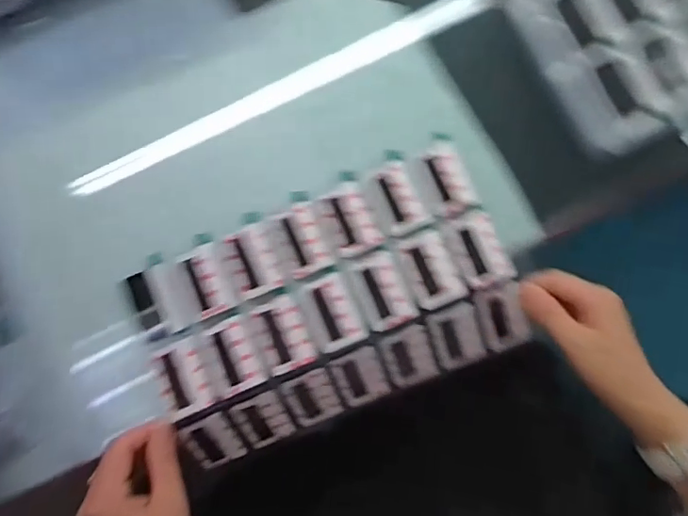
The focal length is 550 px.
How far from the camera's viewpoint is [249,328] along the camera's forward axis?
1.368ft

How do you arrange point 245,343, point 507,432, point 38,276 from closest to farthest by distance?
1. point 245,343
2. point 38,276
3. point 507,432

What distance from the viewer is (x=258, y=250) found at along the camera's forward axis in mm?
422

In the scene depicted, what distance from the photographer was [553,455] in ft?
2.010

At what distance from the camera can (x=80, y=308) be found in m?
0.577

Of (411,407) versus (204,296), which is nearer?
(204,296)

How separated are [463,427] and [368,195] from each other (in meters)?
0.347

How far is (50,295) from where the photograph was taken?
21.58 inches

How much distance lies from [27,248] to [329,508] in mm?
424

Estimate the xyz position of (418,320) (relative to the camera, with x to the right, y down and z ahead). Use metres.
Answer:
(0.057, 0.048, 0.416)

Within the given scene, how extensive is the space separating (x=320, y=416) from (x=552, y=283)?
211mm

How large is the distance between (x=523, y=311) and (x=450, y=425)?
0.863ft

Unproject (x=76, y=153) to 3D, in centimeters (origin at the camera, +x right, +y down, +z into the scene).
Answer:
(-26.8, -10.4, 55.0)

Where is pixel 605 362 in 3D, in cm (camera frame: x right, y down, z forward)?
(19.1, 7.7, 40.0)

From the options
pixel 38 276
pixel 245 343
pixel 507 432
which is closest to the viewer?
pixel 245 343

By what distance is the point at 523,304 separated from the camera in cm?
42.8

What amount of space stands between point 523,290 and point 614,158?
4.85 inches

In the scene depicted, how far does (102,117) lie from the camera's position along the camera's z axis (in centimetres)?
56.5

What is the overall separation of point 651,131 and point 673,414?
0.672ft

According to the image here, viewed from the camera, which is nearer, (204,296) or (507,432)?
(204,296)

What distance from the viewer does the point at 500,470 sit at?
62.6cm

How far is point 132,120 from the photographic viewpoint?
0.597 meters
